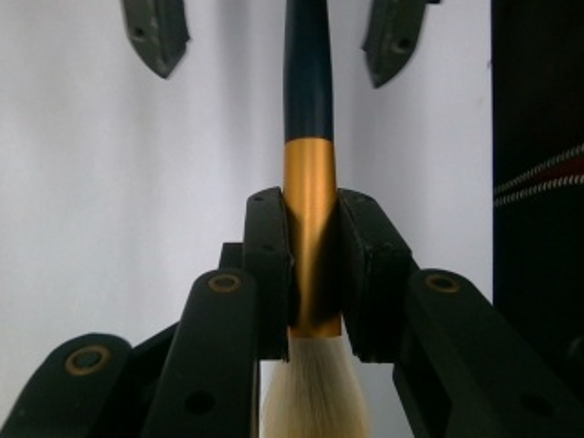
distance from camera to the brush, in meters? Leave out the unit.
0.099
